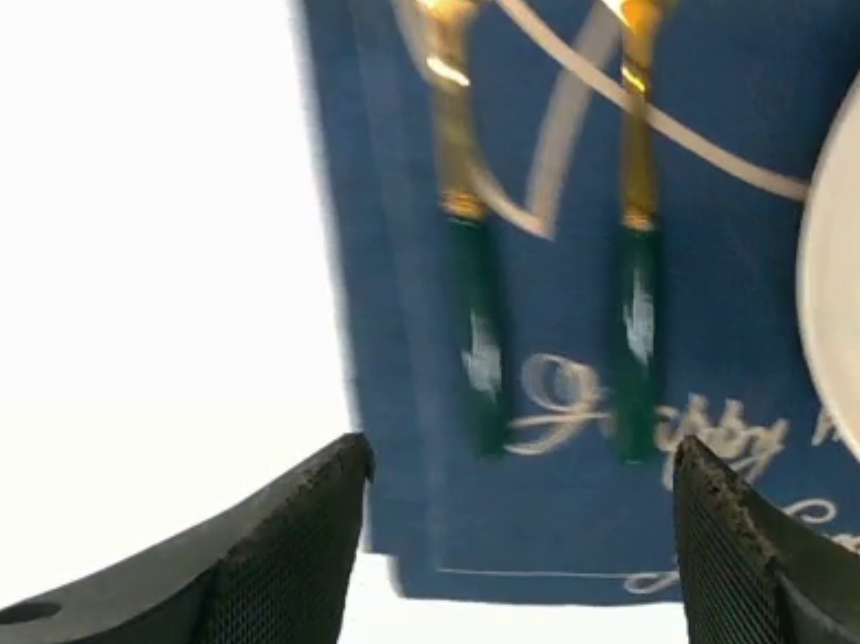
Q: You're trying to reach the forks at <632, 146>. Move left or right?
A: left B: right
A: B
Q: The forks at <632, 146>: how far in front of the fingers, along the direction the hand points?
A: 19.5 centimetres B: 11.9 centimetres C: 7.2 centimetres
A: B
